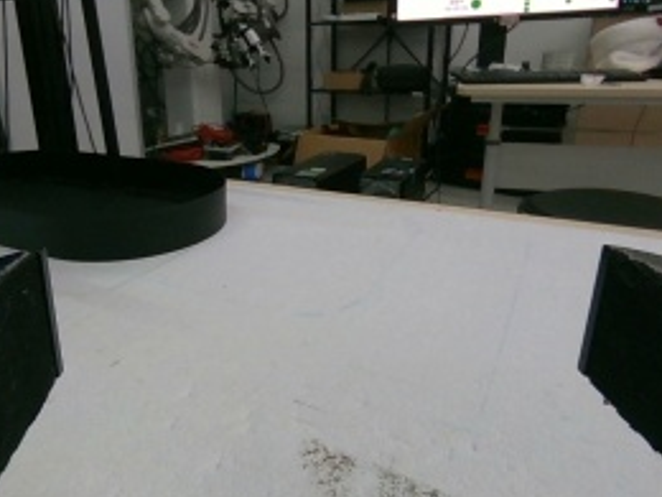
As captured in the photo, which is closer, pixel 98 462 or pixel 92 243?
pixel 98 462

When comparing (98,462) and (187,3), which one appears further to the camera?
(187,3)

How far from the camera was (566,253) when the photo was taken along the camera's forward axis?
36.5 cm

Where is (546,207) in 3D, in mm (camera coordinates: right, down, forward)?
(399, -77, 1100)

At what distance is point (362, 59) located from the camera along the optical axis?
3327mm

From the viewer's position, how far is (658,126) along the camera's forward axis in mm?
2415

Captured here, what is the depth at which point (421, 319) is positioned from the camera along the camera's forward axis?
280 millimetres

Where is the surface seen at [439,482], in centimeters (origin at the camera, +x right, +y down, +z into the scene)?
(3.3, 7.4, 17.9)

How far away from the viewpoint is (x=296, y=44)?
10.680ft

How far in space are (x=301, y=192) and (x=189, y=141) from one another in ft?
8.46

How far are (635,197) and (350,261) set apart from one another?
3.263 feet

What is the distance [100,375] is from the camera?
226 mm

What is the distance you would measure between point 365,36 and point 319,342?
129.44 inches

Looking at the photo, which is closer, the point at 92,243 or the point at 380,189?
the point at 92,243

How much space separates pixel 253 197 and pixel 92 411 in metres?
0.30

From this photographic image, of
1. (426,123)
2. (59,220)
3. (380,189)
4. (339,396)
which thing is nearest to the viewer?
(339,396)

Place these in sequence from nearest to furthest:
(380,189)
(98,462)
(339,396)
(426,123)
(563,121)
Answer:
(98,462) < (339,396) < (380,189) < (563,121) < (426,123)

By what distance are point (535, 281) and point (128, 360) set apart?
222 millimetres

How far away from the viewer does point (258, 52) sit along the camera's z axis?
3.06m

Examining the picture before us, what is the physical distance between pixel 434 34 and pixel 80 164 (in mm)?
2761

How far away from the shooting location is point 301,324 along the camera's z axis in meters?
0.27

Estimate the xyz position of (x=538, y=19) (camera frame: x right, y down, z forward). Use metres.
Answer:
(0.569, -0.637, 1.615)

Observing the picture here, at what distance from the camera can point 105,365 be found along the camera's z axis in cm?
23.3
